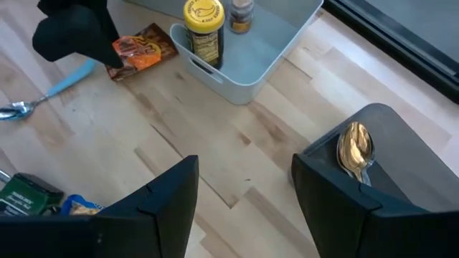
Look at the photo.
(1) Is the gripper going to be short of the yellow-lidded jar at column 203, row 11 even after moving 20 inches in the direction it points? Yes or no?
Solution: No
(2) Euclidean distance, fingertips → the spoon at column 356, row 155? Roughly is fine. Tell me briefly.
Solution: I'd put it at 10 inches.
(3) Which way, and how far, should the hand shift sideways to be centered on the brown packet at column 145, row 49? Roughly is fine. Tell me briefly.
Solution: It's 6 inches to the left.
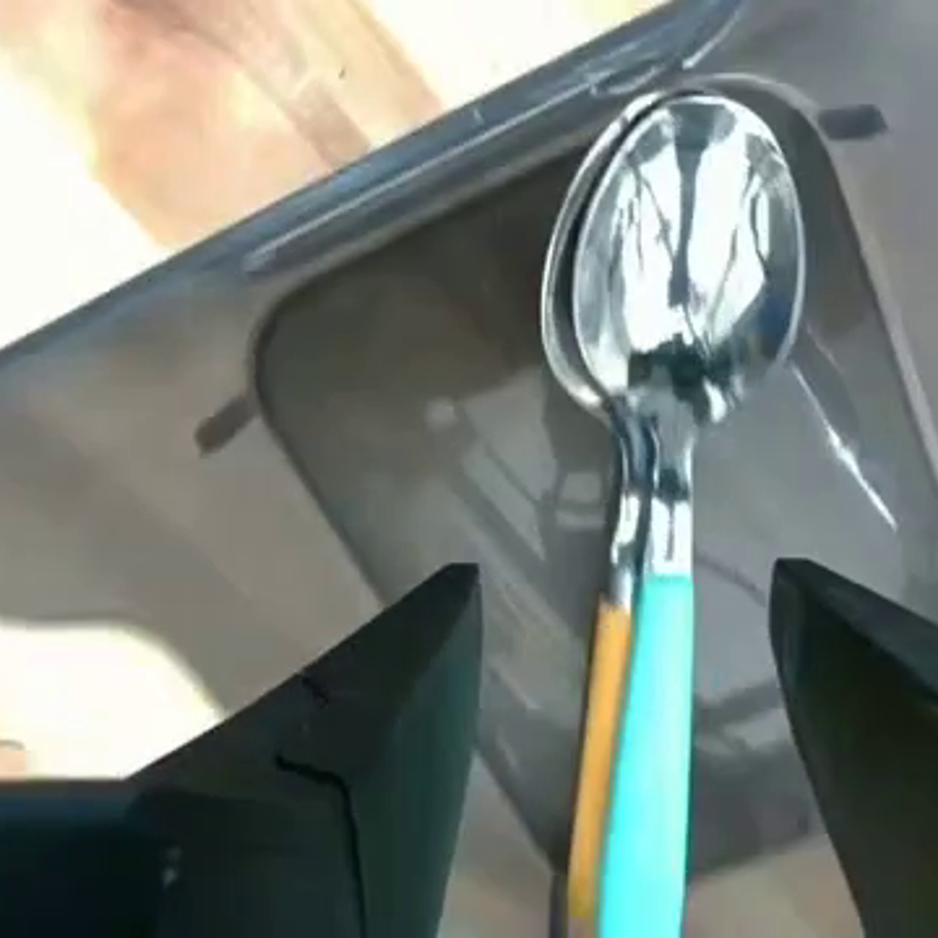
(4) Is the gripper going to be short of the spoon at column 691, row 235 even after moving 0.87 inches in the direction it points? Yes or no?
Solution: Yes
